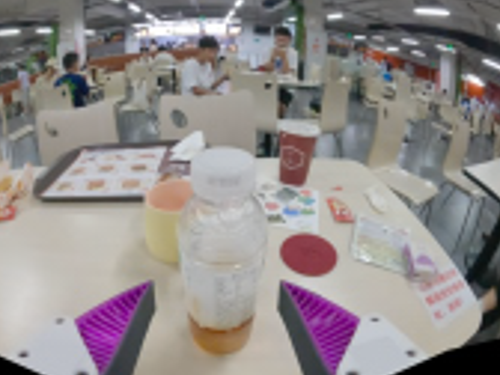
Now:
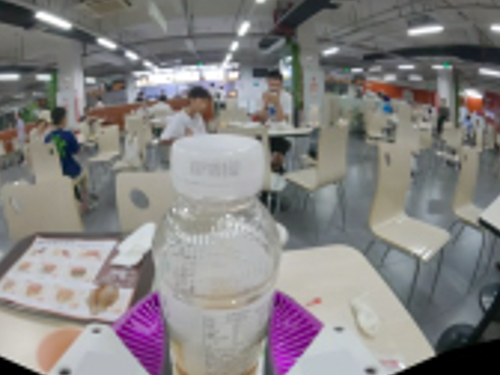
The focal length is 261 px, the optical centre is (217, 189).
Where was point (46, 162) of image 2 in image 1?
[57, 104]
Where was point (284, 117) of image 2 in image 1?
[290, 70]
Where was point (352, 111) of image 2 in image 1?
[352, 75]
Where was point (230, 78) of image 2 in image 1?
[231, 33]
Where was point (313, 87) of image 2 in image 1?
[316, 48]
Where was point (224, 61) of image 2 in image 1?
[227, 16]
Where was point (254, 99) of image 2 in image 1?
[254, 54]
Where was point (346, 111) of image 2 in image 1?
[347, 74]
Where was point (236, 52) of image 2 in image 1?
[239, 8]
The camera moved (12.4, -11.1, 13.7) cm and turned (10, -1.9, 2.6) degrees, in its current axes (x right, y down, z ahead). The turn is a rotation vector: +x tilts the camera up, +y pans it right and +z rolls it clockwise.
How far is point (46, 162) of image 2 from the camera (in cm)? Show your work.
Same point in image 1: (57, 104)
Lens distortion: too large to triangulate
Estimated depth: about 194.7 cm
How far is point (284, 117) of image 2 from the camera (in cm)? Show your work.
Same point in image 1: (290, 70)
Lens distortion: too large to triangulate
Estimated depth: about 251.3 cm
